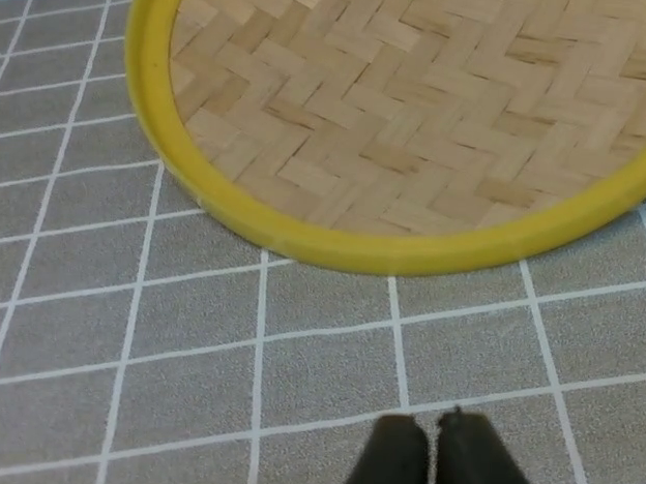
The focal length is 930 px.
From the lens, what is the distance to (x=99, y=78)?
0.473 metres

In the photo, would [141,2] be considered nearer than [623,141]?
No

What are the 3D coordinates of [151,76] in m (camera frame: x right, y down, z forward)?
(-0.071, -0.070, 0.402)

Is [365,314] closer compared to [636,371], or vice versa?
[636,371]

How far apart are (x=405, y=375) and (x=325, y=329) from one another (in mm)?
36

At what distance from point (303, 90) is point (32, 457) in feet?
0.596

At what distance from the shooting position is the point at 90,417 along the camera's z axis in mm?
309

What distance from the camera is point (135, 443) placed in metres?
0.298

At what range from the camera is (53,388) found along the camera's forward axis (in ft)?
1.059

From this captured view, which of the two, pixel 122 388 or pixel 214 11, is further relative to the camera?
pixel 214 11

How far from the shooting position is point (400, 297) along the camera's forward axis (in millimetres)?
324

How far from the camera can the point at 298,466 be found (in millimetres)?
279

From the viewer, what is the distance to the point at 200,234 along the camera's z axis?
369mm

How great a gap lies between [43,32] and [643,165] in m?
0.335

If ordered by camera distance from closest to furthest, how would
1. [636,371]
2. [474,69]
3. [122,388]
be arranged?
[636,371], [122,388], [474,69]

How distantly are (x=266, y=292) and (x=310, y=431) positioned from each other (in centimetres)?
6.7

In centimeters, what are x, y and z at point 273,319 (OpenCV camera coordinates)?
(-1.7, 2.7, 32.8)

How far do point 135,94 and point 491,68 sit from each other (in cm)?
14.7

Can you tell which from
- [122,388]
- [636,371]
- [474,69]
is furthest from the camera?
[474,69]

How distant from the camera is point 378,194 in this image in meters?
0.356

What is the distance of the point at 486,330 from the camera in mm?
305

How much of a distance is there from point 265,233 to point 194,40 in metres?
0.112

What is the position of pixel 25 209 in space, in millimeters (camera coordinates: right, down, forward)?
(-122, -13, 402)
